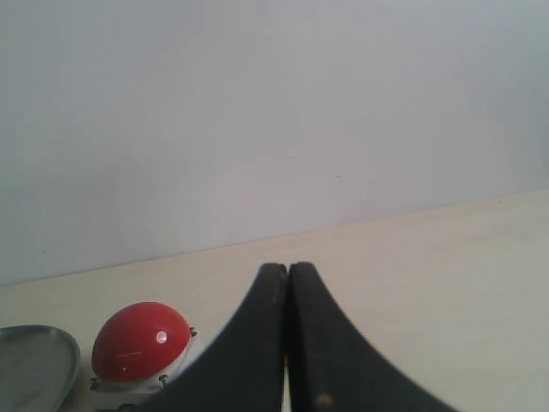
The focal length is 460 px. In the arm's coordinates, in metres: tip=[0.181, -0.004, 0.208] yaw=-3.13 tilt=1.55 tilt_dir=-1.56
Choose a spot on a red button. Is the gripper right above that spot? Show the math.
Red button: pixel (138, 341)
Going straight down, the gripper lands: below the picture
Offset right in the picture ≈ -0.167 m
Offset up in the picture ≈ 0.237 m
Picture right, in the arm's axes = (cos(yaw), sin(yaw)) = (cos(-3.13), sin(-3.13)) = (-1.000, -0.012)
Picture up, in the arm's axes = (-sin(yaw), cos(yaw)) = (0.012, -1.000)
Move = offset right × picture right + offset up × picture up = -0.167 × (-1.000, -0.012) + 0.237 × (0.012, -1.000) = (0.170, -0.235) m
New position = tip + move = (0.181, -0.004) + (0.170, -0.235) = (0.351, -0.239) m
Length of the move = √(0.170² + (-0.235)²) = 0.290 m
Lined up (within 0.02 m)? 0.290 ≥ 0.02, so no
